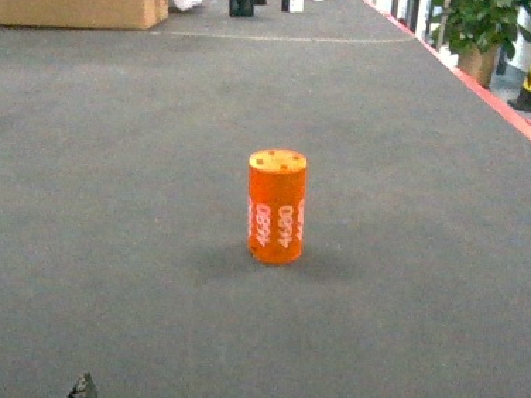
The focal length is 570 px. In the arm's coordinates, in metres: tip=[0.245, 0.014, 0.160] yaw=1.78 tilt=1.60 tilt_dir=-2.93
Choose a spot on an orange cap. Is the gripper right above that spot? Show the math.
Orange cap: at (277, 206)
Going straight down, the gripper lands: below the picture
Error right in the picture ≈ 0.004 m
Error up in the picture ≈ 0.329 m
Picture right, in the arm's axes = (cos(yaw), sin(yaw)) = (cos(1.78), sin(1.78)) = (-0.208, 0.978)
Picture up, in the arm's axes = (-sin(yaw), cos(yaw)) = (-0.978, -0.208)
Move = error right × picture right + error up × picture up = 0.004 × (-0.208, 0.978) + 0.329 × (-0.978, -0.208) = (-0.323, -0.065) m
Target = tip + move = (0.245, 0.014) + (-0.323, -0.065) = (-0.078, -0.051) m
Length of the move = √((-0.323)² + (-0.065)²) = 0.329 m
Lined up (within 0.02 m)? 0.329 ≥ 0.02, so no
